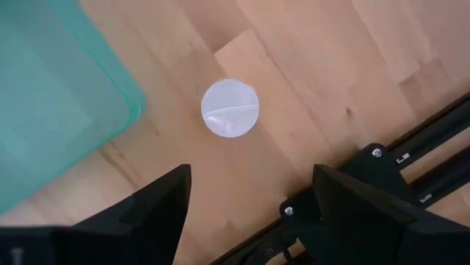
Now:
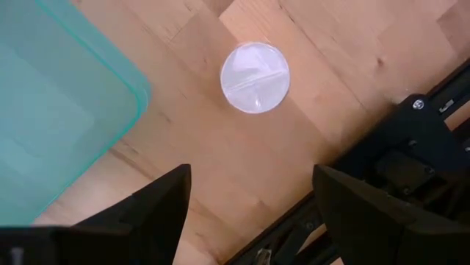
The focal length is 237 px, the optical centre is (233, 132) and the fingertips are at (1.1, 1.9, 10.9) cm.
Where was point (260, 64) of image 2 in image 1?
[234, 97]
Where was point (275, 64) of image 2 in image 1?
[247, 99]
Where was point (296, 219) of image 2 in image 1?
[257, 245]
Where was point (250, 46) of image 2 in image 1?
[229, 82]
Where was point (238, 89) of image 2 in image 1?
[214, 114]
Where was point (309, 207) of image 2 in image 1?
[272, 233]
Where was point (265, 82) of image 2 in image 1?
[236, 113]
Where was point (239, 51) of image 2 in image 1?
[219, 84]
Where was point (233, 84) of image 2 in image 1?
[210, 109]
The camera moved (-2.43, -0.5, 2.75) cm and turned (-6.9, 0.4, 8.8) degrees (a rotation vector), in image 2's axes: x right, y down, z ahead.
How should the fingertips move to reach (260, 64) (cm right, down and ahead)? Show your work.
Same point in image 1: (234, 97)
Lens distortion: small
Without the rotation = (234, 97) rotated by (6.9, -0.4, -8.8) degrees = (225, 68)
Disparity in x = 225 - 260 = -35 px
Pixels from centre = 225 - 233 = -8 px
Depth = (focal length · move right - pixels from centre · move ahead) / disparity = (237 · (-2.43) - (-8) · 2.75) / (-35) = (-575.91 - (-22)) / (-35) = -553.91 / (-35) = 15.8 cm
Right of the camera = (x - centre x) · depth / focal length = (260 - 233) · 15.8 / 237 = 1.8 cm
Down from the camera = (y - centre y) · depth / focal length = (64 - 132) · 15.8 / 237 = -4.5 cm
Offset = (right, down, depth) - fingertips = (1.8, -4.5, 15.8) - (1.1, 1.9, 10.9) = (0.7, -6.4, 4.9) cm
If I closed now, would that point be between the fingertips? no
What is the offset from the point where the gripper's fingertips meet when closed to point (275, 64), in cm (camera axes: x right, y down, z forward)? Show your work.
Same point in image 1: (247, 99)
Lens distortion: small
Without the rotation = (247, 99) rotated by (6.9, -0.4, -8.8) degrees = (238, 68)
Disparity in x = 238 - 275 = -37 px
Pixels from centre = 238 - 233 = 5 px
Depth = (focal length · move right - pixels from centre · move ahead) / disparity = (237 · (-2.43) - 5 · 2.75) / (-37) = (-575.91 - 13.75) / (-37) = -589.66 / (-37) = 15.9 cm
Right of the camera = (x - centre x) · depth / focal length = (275 - 233) · 15.9 / 237 = 2.8 cm
Down from the camera = (y - centre y) · depth / focal length = (64 - 132) · 15.9 / 237 = -4.6 cm
Offset = (right, down, depth) - fingertips = (2.8, -4.6, 15.9) - (1.1, 1.9, 10.9) = (1.7, -6.5, 5.0) cm
If I closed now, would that point be between the fingertips? no
